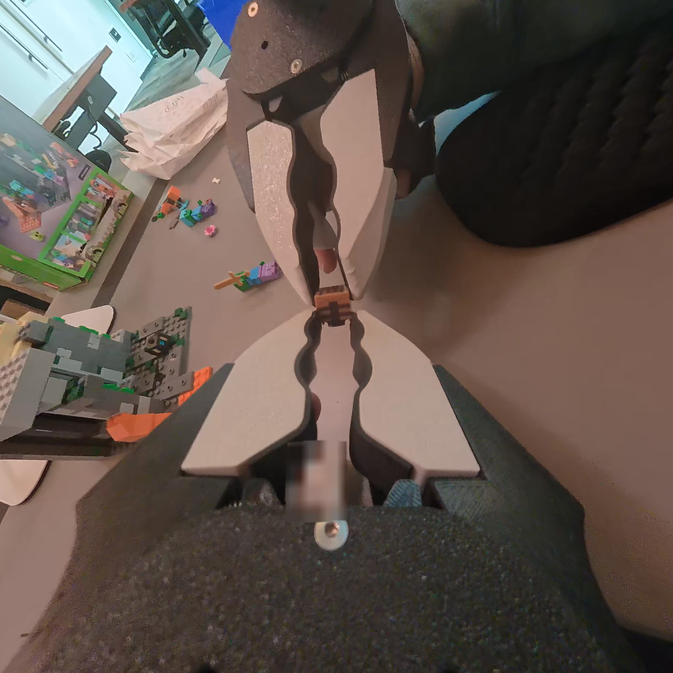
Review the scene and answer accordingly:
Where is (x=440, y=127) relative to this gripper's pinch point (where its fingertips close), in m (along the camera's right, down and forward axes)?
(0.088, -0.164, 0.091)

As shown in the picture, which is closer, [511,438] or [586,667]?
[586,667]

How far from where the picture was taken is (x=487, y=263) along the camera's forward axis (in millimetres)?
175

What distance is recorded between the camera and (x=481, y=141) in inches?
7.52

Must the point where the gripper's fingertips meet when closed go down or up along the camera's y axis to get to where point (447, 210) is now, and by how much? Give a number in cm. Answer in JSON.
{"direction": "up", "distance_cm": 8.1}

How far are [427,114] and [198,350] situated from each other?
257mm

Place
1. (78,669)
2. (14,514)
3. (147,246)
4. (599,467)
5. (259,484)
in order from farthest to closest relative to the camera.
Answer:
1. (147,246)
2. (14,514)
3. (599,467)
4. (259,484)
5. (78,669)

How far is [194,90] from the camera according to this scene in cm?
49.2

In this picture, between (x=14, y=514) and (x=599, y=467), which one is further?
(x=14, y=514)

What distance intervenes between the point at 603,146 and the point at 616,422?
5.67 inches

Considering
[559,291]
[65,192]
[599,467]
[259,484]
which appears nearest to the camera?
[259,484]

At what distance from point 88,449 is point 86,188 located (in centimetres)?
42.8

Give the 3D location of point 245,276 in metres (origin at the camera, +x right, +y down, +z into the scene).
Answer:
(-0.079, -0.052, 0.246)

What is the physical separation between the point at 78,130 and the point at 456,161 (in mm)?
2119

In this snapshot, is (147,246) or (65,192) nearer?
(147,246)

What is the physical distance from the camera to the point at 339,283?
9.04 inches

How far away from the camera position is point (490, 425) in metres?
0.074

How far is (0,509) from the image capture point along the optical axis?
294mm

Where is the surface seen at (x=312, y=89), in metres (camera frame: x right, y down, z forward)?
(-0.011, -0.117, 0.133)

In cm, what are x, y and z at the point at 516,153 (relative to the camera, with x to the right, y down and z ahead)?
(11.1, -11.3, 17.5)

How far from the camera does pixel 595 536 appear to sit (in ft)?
0.366

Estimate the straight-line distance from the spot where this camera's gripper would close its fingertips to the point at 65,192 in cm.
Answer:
53.0

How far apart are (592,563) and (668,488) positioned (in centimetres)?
4.1

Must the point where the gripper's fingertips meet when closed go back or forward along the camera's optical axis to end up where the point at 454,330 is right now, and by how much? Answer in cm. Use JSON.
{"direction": "forward", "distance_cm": 2.4}

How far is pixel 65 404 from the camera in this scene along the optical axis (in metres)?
0.182

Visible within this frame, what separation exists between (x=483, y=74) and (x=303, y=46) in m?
0.127

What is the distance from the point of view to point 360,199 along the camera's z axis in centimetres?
11.9
